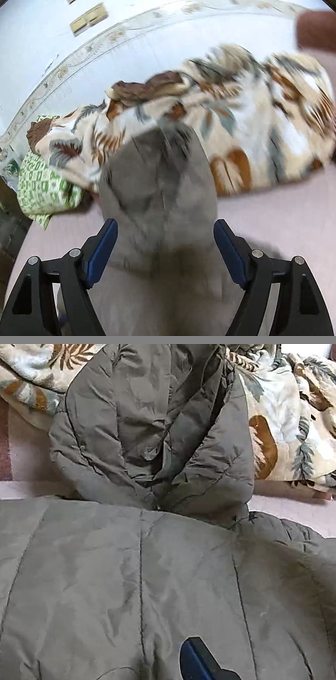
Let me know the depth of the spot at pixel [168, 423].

Roughly 0.398 m

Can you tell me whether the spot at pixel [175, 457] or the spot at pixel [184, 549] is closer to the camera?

The spot at pixel [184, 549]

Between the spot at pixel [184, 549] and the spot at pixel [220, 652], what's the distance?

Roughly 0.077 m

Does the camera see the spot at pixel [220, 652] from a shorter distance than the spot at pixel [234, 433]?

Yep

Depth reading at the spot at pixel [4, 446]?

Roughly 0.395 m

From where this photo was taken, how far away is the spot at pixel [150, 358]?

Roughly 0.342 m

